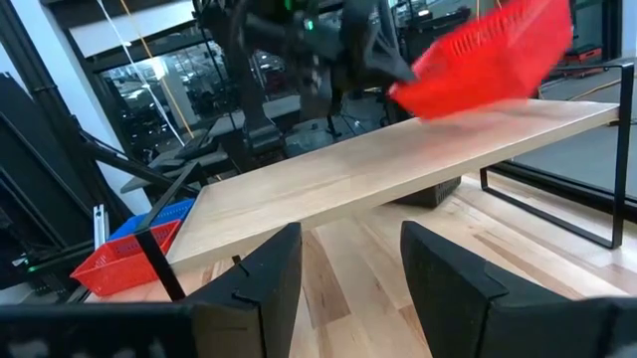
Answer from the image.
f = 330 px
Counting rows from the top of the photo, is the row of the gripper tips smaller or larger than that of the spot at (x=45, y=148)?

Larger.

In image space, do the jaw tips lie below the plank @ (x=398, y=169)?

Yes.

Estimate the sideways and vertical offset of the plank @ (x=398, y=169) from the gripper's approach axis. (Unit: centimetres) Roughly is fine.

Right by 5 centimetres, down by 4 centimetres.

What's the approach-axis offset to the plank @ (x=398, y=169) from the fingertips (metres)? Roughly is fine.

Roughly 0.18 metres.

